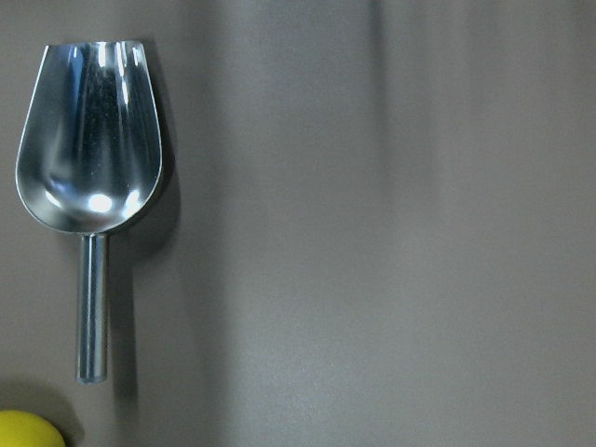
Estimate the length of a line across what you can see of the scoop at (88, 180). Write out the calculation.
True span ≈ 23.6 cm
Edge pixels: (88, 43), (88, 383)
Apparent span = 383 - 43 = 340 px
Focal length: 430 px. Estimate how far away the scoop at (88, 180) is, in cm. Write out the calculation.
Distance from the camera = focal length × true span / apparent span = 430 × 23.6 / 340 = 29.8 cm
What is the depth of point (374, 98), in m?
0.324
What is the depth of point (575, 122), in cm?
32.4
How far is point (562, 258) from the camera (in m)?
0.328
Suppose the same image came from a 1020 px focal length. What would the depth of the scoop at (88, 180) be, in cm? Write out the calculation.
Distance from the camera = focal length × true span / apparent span = 1020 × 23.6 / 340 = 70.8 cm
